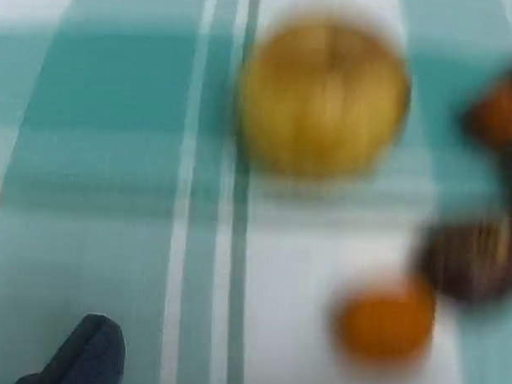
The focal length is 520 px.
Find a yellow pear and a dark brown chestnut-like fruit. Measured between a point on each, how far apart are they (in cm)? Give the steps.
Yellow pear: at (324, 98), depth ≈ 16.4 cm
Dark brown chestnut-like fruit: at (474, 258), depth ≈ 17.2 cm
Gap across the image ≈ 7.5 cm
Depth gap = 17.2 - 16.4 = 0.8 cm
Straight-line distance = √(gap across the image² + depth gap²) = √(7.5² + 0.8²) = 7.5 cm
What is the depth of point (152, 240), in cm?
17.8
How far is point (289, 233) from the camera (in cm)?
18.9
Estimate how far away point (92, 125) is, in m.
0.200
